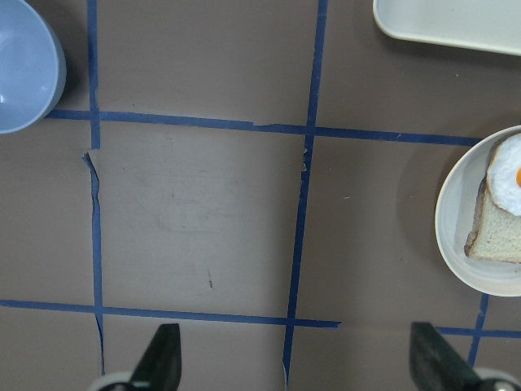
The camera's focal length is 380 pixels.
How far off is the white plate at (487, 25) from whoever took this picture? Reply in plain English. The white plate at (487, 25) sits 399 mm from the camera.
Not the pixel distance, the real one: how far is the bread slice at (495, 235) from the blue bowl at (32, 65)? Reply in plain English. The real-world distance between the bread slice at (495, 235) and the blue bowl at (32, 65) is approximately 548 mm.
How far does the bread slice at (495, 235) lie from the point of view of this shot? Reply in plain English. In camera coordinates, the bread slice at (495, 235) has a depth of 432 mm.
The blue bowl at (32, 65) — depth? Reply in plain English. From the lens, the blue bowl at (32, 65) is about 404 mm away.
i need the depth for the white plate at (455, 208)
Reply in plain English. The range from the camera to the white plate at (455, 208) is 437 mm.
